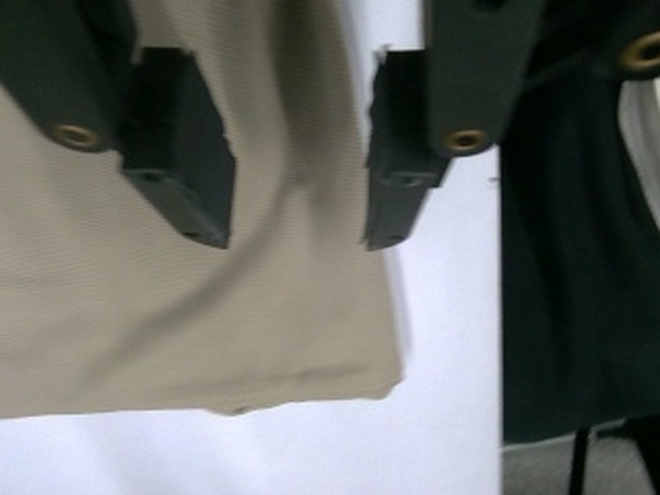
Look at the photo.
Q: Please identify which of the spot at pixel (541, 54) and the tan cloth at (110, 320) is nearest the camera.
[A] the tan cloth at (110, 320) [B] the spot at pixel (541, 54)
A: B
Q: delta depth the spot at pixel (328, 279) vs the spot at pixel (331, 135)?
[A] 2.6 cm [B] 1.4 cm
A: A
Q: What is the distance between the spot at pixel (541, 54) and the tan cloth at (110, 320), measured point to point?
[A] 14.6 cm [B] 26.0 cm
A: A
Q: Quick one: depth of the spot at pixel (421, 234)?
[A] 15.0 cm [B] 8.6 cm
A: A
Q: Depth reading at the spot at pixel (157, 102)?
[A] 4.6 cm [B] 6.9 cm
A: B
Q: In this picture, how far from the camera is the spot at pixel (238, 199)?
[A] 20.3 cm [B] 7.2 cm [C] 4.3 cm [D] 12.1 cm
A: D
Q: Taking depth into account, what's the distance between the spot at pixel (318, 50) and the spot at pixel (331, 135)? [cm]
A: 2.0 cm
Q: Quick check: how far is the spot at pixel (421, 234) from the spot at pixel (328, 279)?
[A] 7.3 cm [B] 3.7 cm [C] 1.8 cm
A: B
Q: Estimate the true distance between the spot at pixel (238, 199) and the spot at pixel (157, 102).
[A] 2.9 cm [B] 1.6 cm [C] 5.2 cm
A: C
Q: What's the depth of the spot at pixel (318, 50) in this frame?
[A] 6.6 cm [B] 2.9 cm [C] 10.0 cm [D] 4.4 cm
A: C
